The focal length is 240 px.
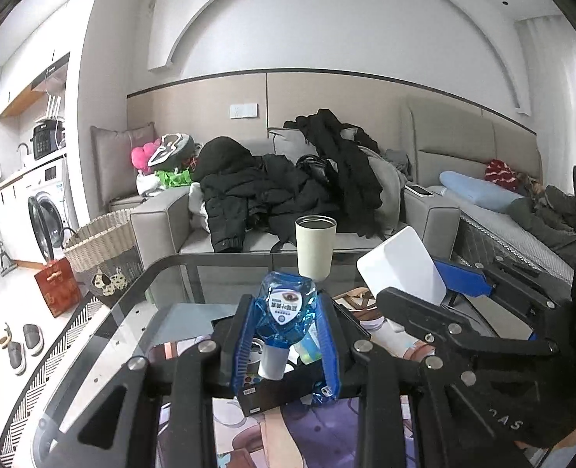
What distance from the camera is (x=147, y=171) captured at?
3.729ft

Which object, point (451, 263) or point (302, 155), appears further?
point (302, 155)

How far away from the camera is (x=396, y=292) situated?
4.38 inches

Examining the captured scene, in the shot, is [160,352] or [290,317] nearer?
[290,317]

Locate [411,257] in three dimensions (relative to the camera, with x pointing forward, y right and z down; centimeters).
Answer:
(12.8, 7.3, 1.3)

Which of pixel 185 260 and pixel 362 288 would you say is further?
pixel 185 260

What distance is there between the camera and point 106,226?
1.046m

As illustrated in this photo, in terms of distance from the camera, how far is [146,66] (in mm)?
1174

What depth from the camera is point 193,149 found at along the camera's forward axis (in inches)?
49.55

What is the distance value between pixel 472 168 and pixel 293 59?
1.435m

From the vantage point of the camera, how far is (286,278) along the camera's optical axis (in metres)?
0.121

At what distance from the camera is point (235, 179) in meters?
1.069

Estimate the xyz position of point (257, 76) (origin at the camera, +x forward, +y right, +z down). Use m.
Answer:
(1.260, -0.190, -0.992)

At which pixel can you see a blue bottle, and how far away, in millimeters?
[286,314], 110 millimeters

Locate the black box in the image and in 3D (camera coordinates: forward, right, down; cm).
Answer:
(288,393), at (23.6, 0.0, 18.6)

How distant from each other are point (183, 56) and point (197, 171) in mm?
933

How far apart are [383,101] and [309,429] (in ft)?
5.498

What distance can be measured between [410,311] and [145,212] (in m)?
0.899

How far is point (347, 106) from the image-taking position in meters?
1.333
